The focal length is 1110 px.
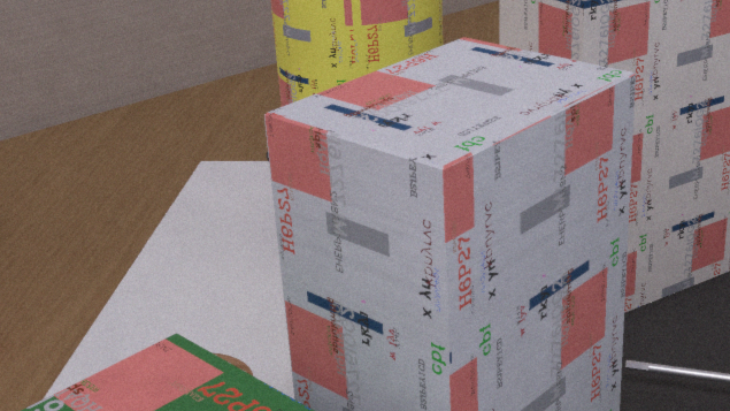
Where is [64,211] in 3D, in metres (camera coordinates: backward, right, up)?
(-2.897, -0.772, -0.015)

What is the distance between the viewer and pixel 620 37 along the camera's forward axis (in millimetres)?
469

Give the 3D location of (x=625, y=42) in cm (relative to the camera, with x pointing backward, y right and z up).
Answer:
(-47.1, 11.1, 7.0)

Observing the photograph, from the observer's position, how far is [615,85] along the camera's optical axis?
34.8 centimetres

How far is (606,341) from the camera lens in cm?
38.8

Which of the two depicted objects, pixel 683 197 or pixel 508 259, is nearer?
pixel 508 259

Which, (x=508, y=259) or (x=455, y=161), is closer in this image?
(x=455, y=161)

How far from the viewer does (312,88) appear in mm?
560

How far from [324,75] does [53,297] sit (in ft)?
6.749

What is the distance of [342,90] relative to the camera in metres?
0.355

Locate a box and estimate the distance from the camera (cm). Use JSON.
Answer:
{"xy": [463, 268], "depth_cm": 31.3}

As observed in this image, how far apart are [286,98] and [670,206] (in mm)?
202

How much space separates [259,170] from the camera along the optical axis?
0.723 metres

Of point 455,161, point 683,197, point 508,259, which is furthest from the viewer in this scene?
point 683,197

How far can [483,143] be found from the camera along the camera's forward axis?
308 mm

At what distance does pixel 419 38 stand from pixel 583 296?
223 millimetres

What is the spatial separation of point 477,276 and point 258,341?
234 millimetres

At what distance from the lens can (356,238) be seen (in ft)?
1.082
